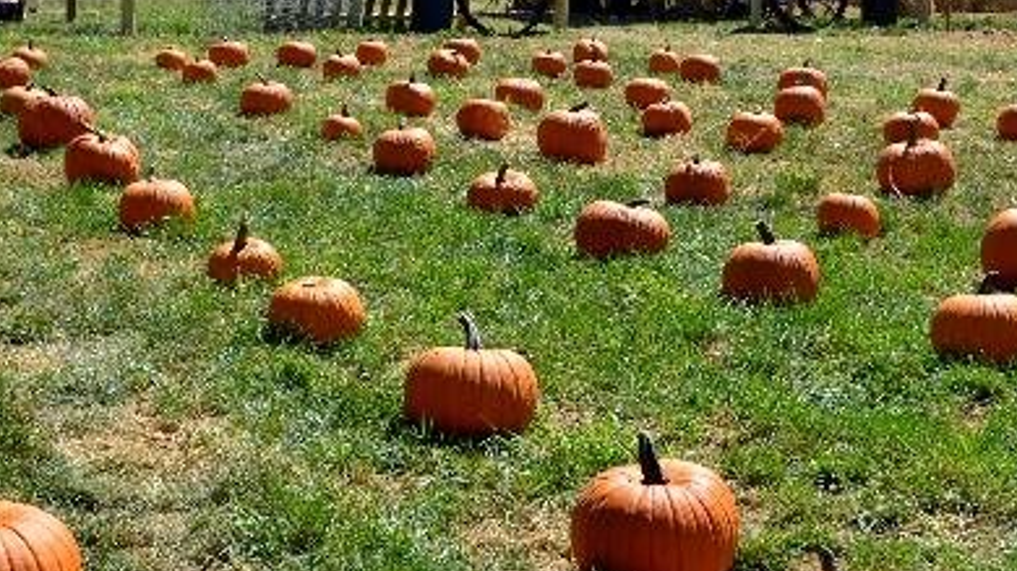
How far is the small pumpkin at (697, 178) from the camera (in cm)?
985.9
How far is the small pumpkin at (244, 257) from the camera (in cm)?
763.3
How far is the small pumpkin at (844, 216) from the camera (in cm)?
896.9
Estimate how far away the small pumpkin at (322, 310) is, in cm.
676.6
